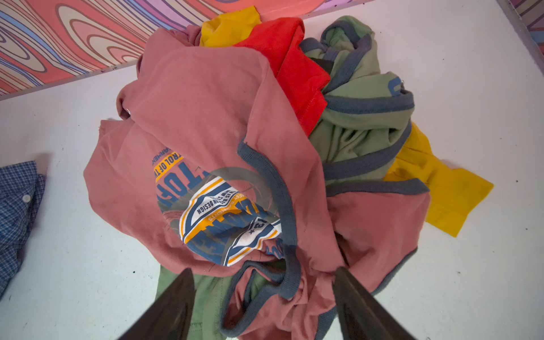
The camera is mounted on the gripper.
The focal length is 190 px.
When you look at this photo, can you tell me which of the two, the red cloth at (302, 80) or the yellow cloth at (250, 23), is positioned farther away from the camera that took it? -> The yellow cloth
